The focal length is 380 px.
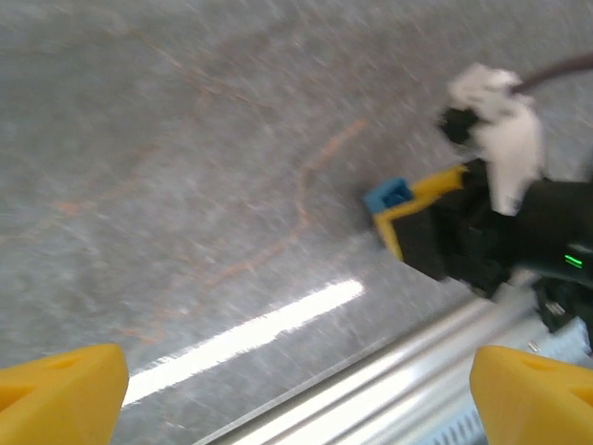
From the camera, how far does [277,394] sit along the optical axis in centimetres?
29.4

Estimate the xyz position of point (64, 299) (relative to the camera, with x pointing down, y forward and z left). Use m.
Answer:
(0.049, 0.234, 0.147)

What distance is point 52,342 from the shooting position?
0.23m

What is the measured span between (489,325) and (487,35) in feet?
1.00

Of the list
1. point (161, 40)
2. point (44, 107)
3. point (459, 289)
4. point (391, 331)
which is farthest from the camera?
point (459, 289)

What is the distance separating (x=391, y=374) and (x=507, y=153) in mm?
223

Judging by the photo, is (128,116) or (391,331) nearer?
(128,116)

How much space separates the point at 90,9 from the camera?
241mm

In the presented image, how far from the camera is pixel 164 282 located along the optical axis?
0.850ft

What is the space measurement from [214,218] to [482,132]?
0.596ft

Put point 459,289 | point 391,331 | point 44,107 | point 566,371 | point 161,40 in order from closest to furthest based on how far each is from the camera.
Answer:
point 566,371 → point 44,107 → point 161,40 → point 391,331 → point 459,289

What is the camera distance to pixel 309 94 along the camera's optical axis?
306mm

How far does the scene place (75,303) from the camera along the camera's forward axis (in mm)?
236

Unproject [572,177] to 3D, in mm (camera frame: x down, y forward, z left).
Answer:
(-55, 453, -334)

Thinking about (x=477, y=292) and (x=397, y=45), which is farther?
(x=397, y=45)

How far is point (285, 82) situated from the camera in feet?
0.98

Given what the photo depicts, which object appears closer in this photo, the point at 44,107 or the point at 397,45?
the point at 44,107

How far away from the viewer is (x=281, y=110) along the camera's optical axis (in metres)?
0.30

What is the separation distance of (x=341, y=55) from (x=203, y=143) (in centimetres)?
14.4

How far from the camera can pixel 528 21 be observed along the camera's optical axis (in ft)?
1.38

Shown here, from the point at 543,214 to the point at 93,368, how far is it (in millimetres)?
220

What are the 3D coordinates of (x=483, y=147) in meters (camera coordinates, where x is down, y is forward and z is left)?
(-0.042, 0.208, -0.104)

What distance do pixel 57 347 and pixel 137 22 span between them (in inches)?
8.64
